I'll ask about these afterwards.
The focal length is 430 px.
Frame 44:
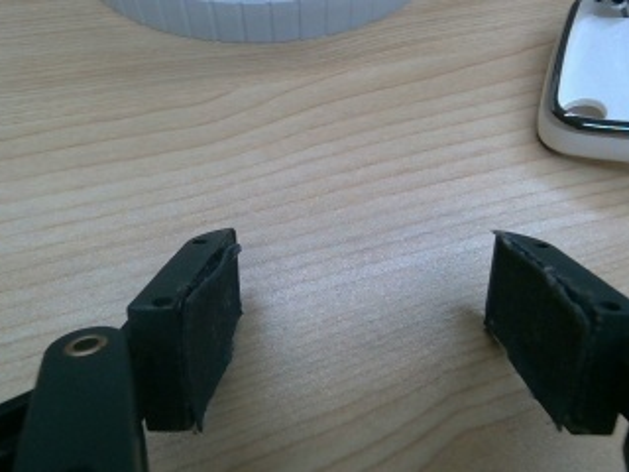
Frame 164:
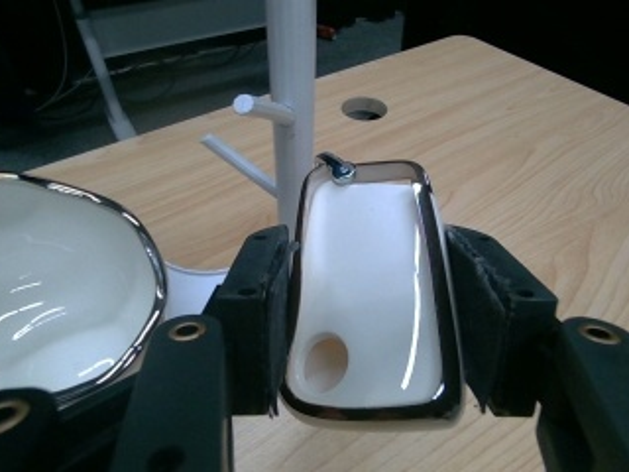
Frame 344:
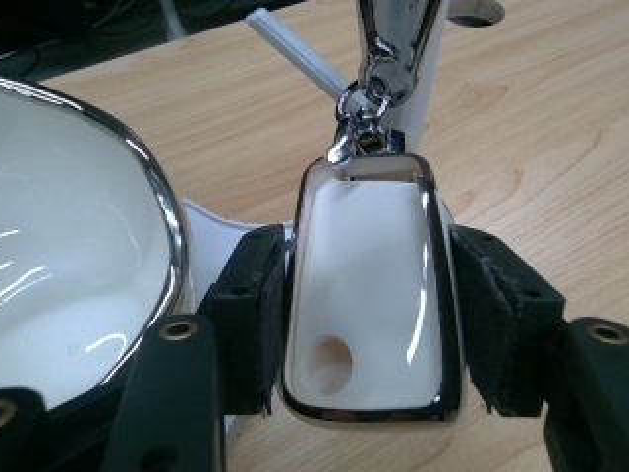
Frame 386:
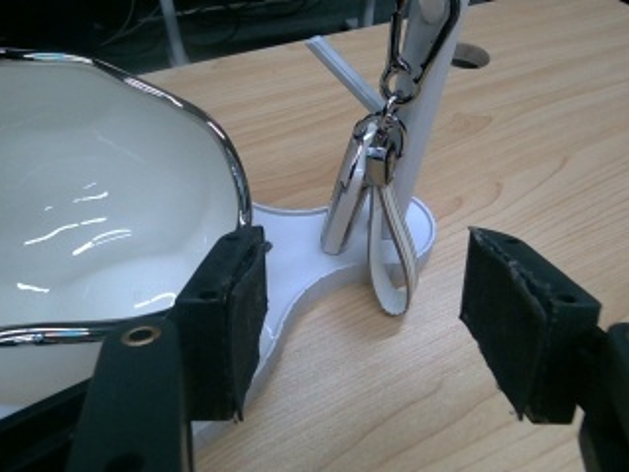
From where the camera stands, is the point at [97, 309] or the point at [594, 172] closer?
the point at [97, 309]
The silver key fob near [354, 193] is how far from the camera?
19.2 centimeters
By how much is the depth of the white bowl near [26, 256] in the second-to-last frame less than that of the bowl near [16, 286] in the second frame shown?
6.0 centimeters
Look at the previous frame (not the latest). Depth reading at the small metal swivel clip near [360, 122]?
11.5 centimeters
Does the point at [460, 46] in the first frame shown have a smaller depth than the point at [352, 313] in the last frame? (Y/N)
Y
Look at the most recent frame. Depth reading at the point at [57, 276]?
19.9 centimeters
